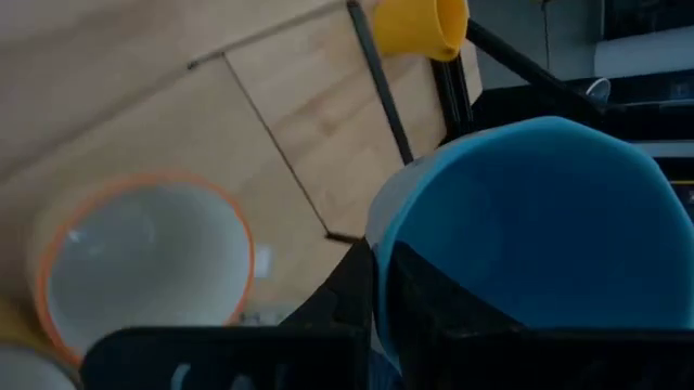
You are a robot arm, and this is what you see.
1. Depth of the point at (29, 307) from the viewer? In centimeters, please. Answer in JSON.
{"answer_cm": 20.6}
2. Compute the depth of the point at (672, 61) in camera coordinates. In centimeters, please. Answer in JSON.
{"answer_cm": 368.5}
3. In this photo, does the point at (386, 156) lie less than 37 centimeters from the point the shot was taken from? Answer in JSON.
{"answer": false}
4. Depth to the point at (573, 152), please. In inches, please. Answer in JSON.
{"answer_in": 4.6}
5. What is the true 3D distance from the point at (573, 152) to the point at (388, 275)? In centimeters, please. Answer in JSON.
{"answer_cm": 7.7}
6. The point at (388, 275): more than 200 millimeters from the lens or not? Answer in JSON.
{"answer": false}
